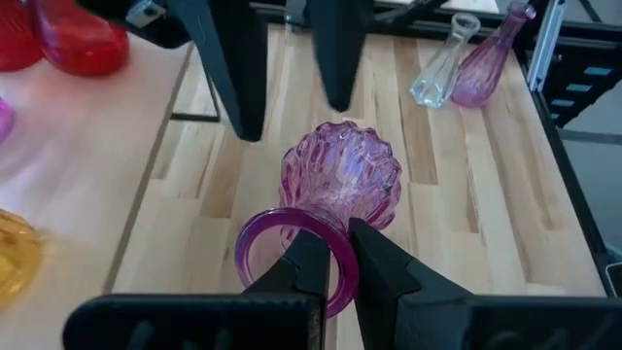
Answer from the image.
Prompt: Estimate the camera's range to pixel (60,88). Answer in a sentence.
Response: The camera is 27 centimetres from pixel (60,88).

Prompt: What's the distance from my viewpoint to pixel (276,168)? Tell me briefly.
Response: Approximately 42 centimetres.

Prompt: What's the camera's distance to pixel (409,189)? Tell me briefly.
Response: Estimated at 42 centimetres.

Prompt: Pixel (252,168) vs pixel (317,182), which is nearer the lens? Answer in a sentence.
Response: Pixel (317,182) is in front.

